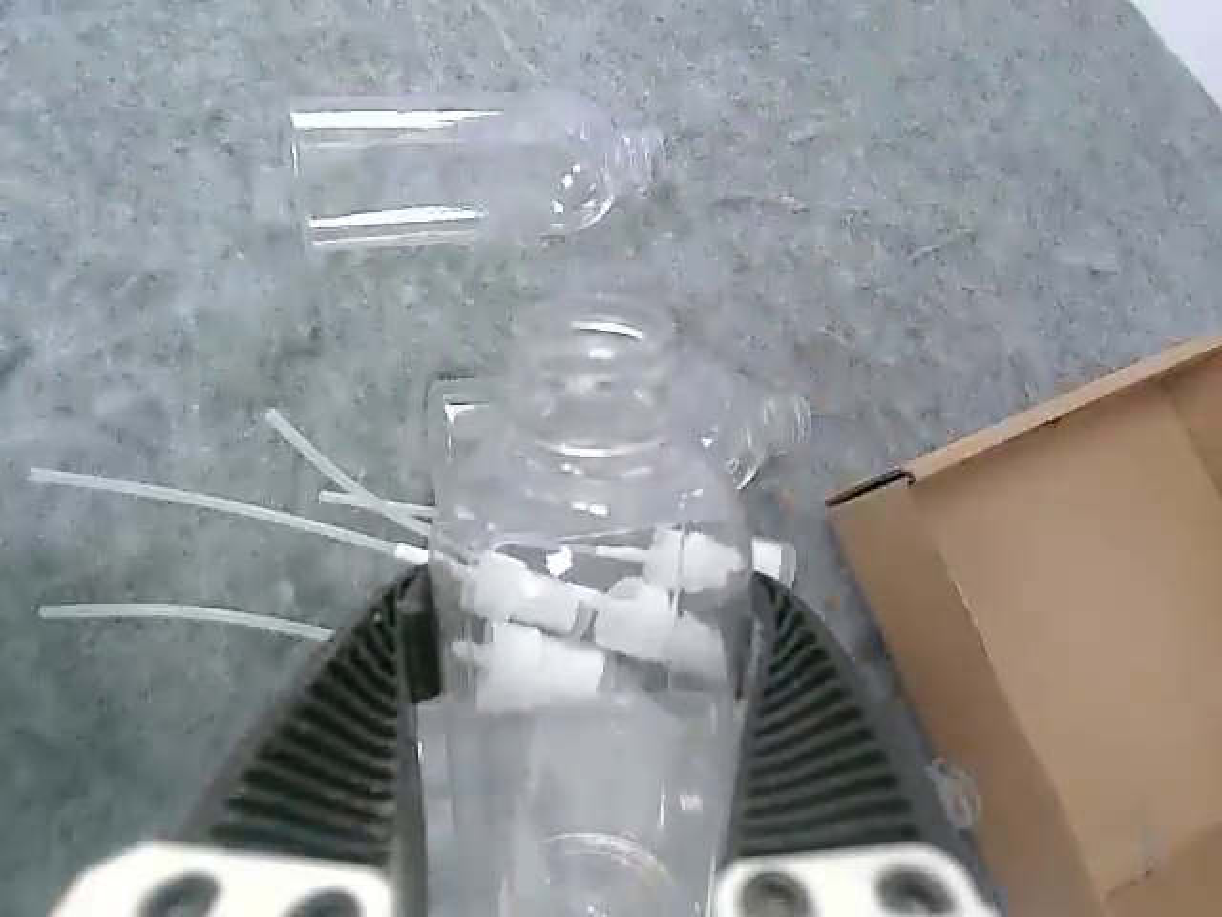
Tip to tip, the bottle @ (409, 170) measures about 12.3 centimetres.
